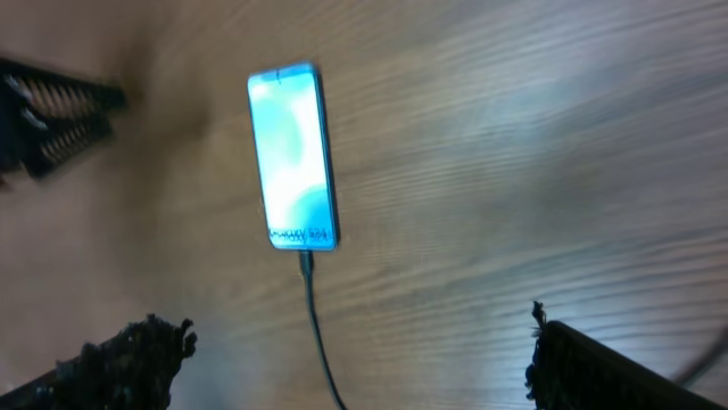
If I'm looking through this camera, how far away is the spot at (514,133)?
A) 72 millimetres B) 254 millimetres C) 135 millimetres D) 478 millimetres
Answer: B)
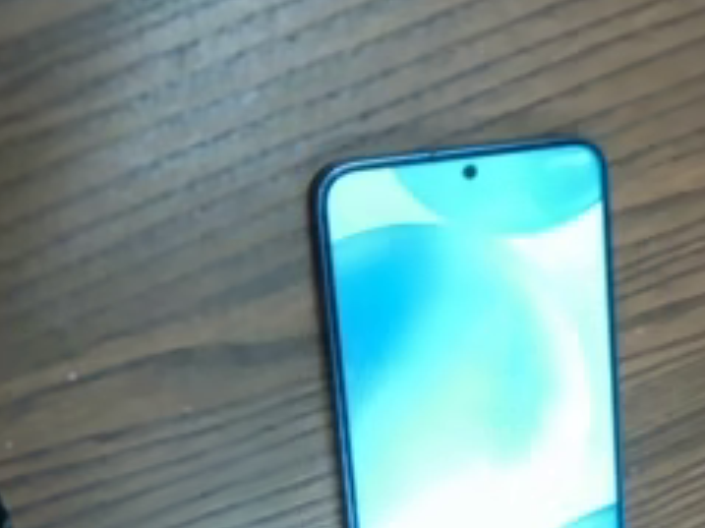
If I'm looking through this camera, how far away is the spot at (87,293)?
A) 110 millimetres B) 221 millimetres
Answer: B)
